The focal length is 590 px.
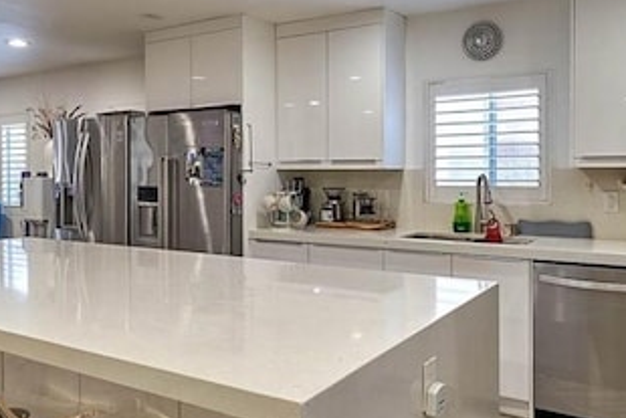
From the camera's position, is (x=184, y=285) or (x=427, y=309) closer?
(x=427, y=309)

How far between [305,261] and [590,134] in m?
1.84

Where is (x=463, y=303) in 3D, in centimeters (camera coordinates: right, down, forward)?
(43, 27, 168)

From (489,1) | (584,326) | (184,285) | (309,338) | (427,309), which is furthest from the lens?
(489,1)

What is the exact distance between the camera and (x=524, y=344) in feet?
10.3

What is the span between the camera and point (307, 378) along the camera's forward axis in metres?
1.07

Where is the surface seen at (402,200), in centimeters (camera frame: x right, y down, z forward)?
(64, -6, 417)

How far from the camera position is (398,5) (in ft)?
12.2

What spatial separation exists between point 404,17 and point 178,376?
136 inches

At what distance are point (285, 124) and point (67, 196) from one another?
2062mm

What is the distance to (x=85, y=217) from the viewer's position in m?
4.81

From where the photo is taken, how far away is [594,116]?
10.2 ft

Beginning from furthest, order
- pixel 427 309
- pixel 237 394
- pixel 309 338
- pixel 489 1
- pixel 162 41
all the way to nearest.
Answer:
pixel 162 41 > pixel 489 1 > pixel 427 309 > pixel 309 338 > pixel 237 394

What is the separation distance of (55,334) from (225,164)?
2.77 metres

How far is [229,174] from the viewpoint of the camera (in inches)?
161

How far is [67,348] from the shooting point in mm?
1303

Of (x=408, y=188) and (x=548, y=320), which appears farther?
(x=408, y=188)

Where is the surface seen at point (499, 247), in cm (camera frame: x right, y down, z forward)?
(100, 20, 314)

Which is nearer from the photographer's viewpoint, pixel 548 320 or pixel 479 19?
pixel 548 320

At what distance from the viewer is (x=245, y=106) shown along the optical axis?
4054mm

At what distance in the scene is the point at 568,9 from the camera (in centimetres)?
348

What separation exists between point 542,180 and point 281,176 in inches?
72.8

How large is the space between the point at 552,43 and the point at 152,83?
286cm
